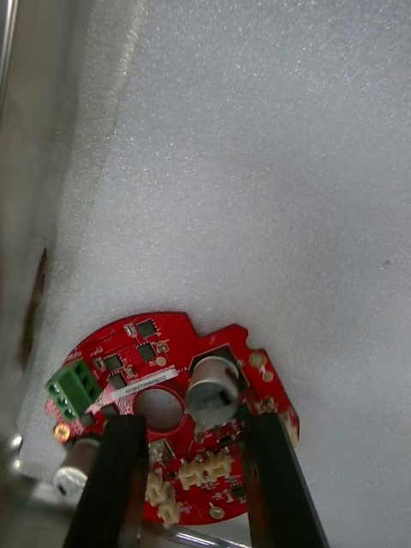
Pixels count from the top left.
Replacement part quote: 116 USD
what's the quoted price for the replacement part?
116 USD

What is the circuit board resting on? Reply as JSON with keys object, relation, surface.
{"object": "circuit board", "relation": "on", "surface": "white foam-like sheet"}

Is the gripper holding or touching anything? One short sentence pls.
I can't tell for sure; the fingers are over the red board, but no clear grip or contact is visible.

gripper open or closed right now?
open

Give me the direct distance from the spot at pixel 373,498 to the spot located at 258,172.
0.150 metres

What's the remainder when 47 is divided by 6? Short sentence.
The remainder is 5.

